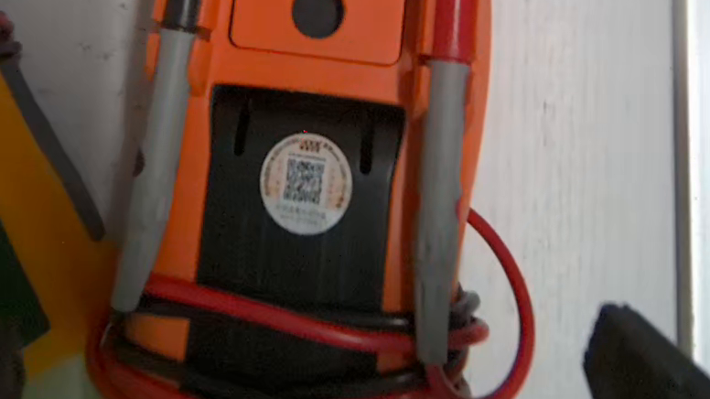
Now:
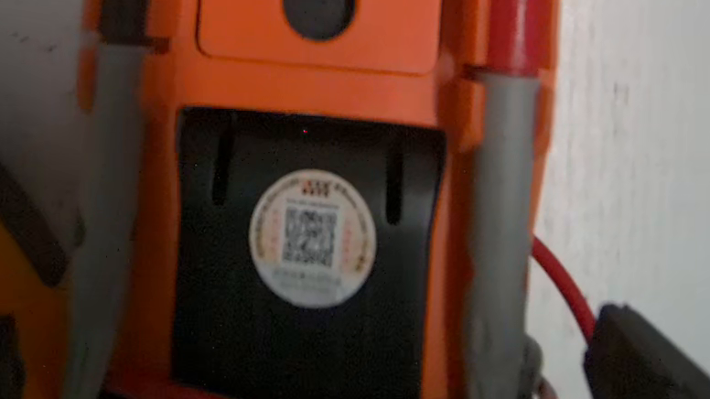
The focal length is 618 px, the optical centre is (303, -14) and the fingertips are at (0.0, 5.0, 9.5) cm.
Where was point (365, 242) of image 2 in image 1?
[344, 186]
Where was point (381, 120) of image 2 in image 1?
[359, 98]
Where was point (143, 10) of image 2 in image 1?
[195, 9]
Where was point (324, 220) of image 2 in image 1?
[315, 169]
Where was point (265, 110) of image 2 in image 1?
[276, 87]
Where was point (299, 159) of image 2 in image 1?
[298, 125]
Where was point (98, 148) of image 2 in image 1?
[155, 106]
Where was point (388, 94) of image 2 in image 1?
[364, 79]
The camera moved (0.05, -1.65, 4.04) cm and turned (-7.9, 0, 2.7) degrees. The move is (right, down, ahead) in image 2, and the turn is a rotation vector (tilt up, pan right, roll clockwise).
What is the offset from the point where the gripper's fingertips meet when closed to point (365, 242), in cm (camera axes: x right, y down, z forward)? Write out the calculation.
Same point in image 1: (344, 186)
Lens distortion: small
With the camera's turn undone = (344, 186) rotated by (7.9, 0, -2.7) degrees = (350, 93)
Parallax in y = 93 - 242 = -149 px
Pixels from centre = 93 - (-14) = 107 px
Depth = (focal length · move down - pixels from centre · move ahead) / parallax = (618 · (-1.65) - 107 · 4.04) / (-149) = (-1019.7 - 432.28) / (-149) = -1451.98 / (-149) = 9.7 cm
Right of the camera ≈ 1.0 cm
Down from the camera ≈ 3.8 cm
From the fingertips = (right, down, depth) - fingertips = (1.0, 3.8, 9.7) - (0.0, 5.0, 9.5) = (1.0, -1.2, 0.2) cm
Between the fingers? maybe
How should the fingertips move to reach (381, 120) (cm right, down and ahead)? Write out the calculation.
Same point in image 1: (359, 98)
Lens distortion: small
With the camera's turn undone = (359, 98) rotated by (7.9, 0, -2.7) degrees = (361, 9)
Parallax in y = 9 - 120 = -111 px
Pixels from centre = 9 - (-14) = 23 px
Depth = (focal length · move down - pixels from centre · move ahead) / parallax = (618 · (-1.65) - 23 · 4.04) / (-111) = (-1019.7 - 92.92) / (-111) = -1112.62 / (-111) = 10.0 cm
Right of the camera ≈ 1.3 cm
Down from the camera ≈ 2.0 cm
From the fingertips = (right, down, depth) - fingertips = (1.3, 2.0, 10.0) - (0.0, 5.0, 9.5) = (1.3, -3.0, 0.5) cm
Between the fingers? no
